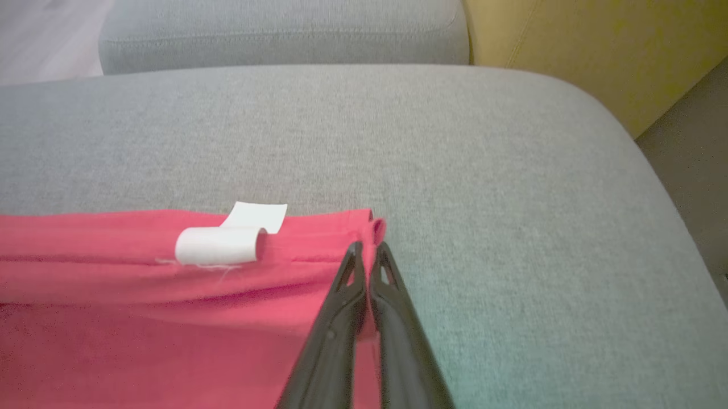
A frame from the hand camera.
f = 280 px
<question>In this picture, how far from the camera is the spot at pixel [582, 201]?</question>
<answer>19.5 centimetres.</answer>
<question>Estimate the camera's range to the spot at pixel [654, 264].</question>
<answer>17.7 centimetres.</answer>
<question>Tell me the distance between the spot at pixel [654, 264] and the spot at pixel [401, 88].</question>
<answer>23.1 centimetres.</answer>
<question>Need depth of the spot at pixel [564, 126] from the camera.</question>
<answer>23.6 centimetres.</answer>
<question>I want the one farther from the camera, the spot at pixel [675, 253] or the spot at pixel [640, 88].</question>
<answer>The spot at pixel [640, 88].</answer>
<question>How far apart are the spot at pixel [675, 253] and the spot at pixel [640, 88] in real space, point to point?</question>
<answer>31.1 centimetres.</answer>
